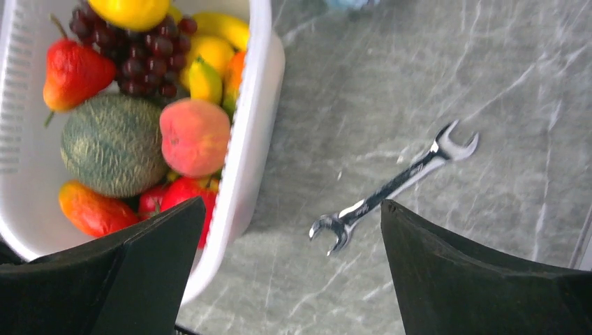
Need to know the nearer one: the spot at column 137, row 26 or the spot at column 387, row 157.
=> spot at column 137, row 26
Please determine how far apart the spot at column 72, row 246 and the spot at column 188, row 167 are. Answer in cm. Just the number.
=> 18.5
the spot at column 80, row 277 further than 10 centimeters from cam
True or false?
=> false
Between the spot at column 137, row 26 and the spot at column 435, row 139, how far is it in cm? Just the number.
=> 34.0
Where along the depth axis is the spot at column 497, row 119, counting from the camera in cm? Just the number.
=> 33.0
